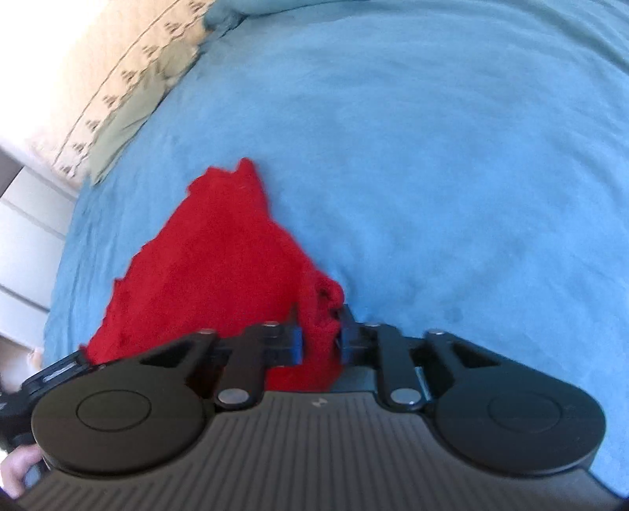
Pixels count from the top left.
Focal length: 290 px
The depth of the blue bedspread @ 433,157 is 15.5cm.
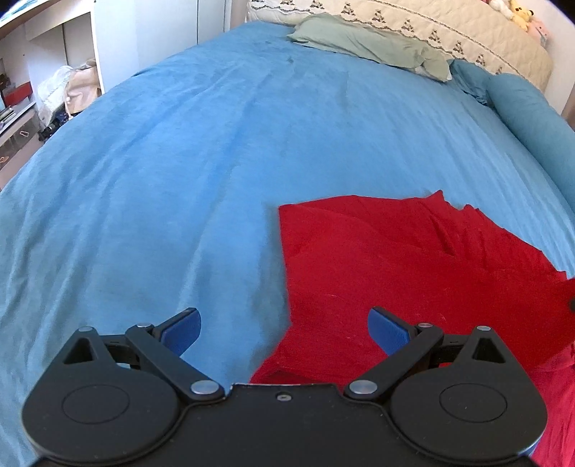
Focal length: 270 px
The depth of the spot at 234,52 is 56.2cm.
